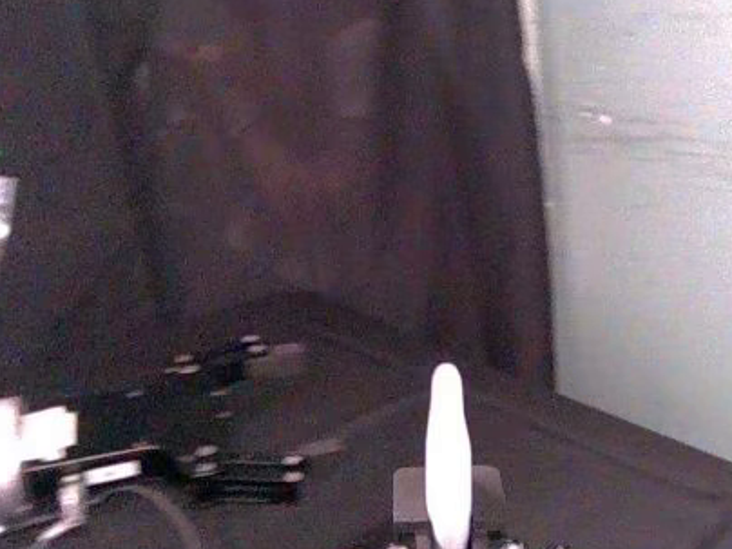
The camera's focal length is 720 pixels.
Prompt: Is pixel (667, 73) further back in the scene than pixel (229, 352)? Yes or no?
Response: yes

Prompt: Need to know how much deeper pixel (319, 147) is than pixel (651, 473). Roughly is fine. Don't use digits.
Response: thirty-eight centimetres

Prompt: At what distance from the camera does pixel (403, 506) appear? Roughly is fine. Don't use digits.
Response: fifteen centimetres

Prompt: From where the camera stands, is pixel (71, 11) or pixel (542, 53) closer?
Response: pixel (71, 11)

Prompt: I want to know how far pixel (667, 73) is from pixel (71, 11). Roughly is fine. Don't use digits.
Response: sixty-two centimetres

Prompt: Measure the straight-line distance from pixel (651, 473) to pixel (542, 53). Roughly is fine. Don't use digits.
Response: fifty-six centimetres

